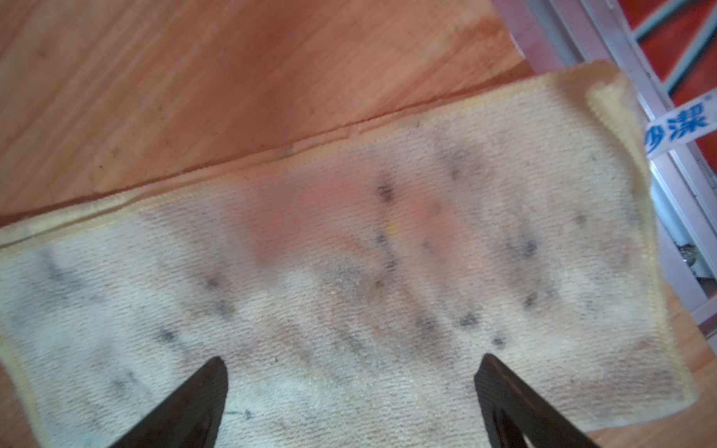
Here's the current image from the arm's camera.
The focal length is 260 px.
Report the depth value at point 105,262. (Unit: inches) Answer: Approximately 4.7 in.
Report the depth value at point 205,323. (Unit: inches) Answer: That's 4.9 in.
Roughly how far is point 105,262 from point 205,323 in the actual scene? (Unit: inches) Answer: Looks like 2.1 in.
Where along the depth axis is point 625,133, counting from the camera? (Unit: inches) Answer: The depth is 4.1 in.
In this image, which is closer: point 541,420 or point 280,146? Answer: Point 541,420 is nearer.
Distance from camera to point 117,343: does it exceed 3 in? (Y/N) Answer: Y
